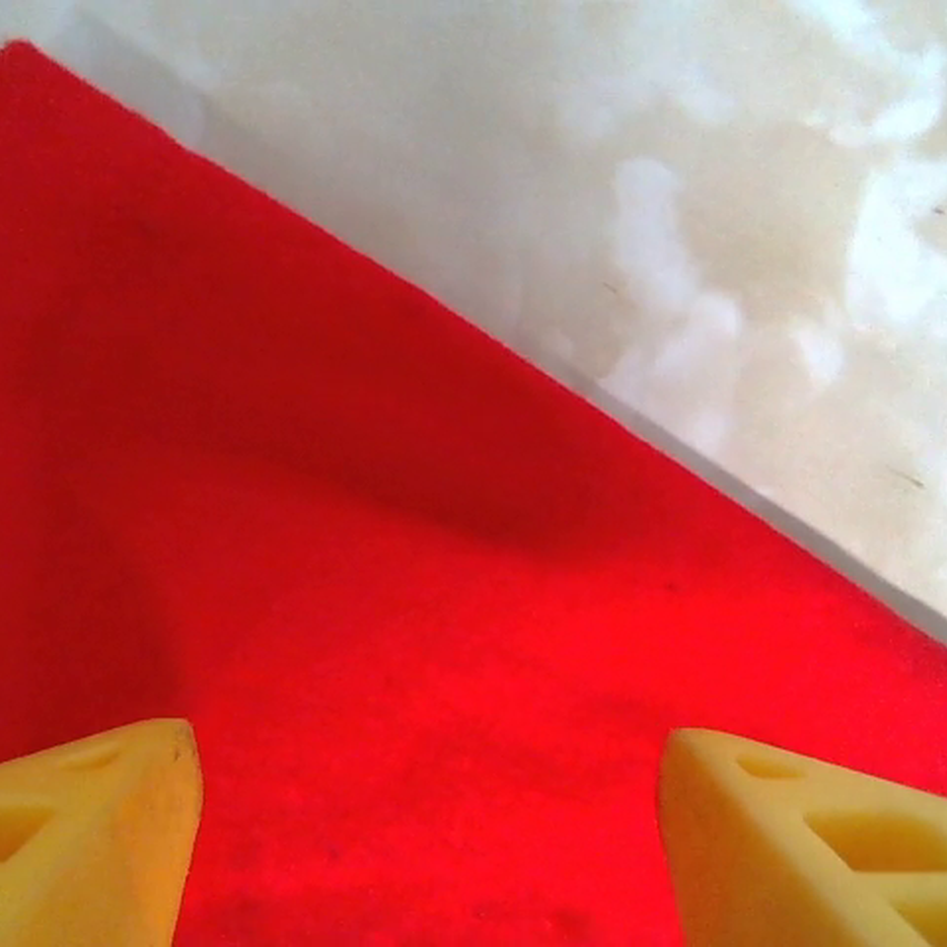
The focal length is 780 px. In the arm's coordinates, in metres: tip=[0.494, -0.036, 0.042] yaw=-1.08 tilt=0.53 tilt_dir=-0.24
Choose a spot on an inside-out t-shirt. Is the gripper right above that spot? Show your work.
Inside-out t-shirt: pixel (261, 590)
Spot straight below the gripper: (377, 703)
Offset right in the picture ≈ -0.017 m
Offset up in the picture ≈ 0.018 m
Picture right, in the arm's axes = (cos(yaw), sin(yaw)) = (cos(-1.08), sin(-1.08)) = (0.471, -0.882)
Picture up, in the arm's axes = (-sin(yaw), cos(yaw)) = (0.882, 0.471)
Move = offset right × picture right + offset up × picture up = -0.017 × (0.471, -0.882) + 0.018 × (0.882, 0.471) = (0.008, 0.023) m
Goal = tip + move = (0.494, -0.036) + (0.008, 0.023) = (0.502, -0.013) m
Distance to move = √(0.008² + 0.023²) = 0.024 m
Lined up (within 0.02 m)? 0.024 ≥ 0.02, so no
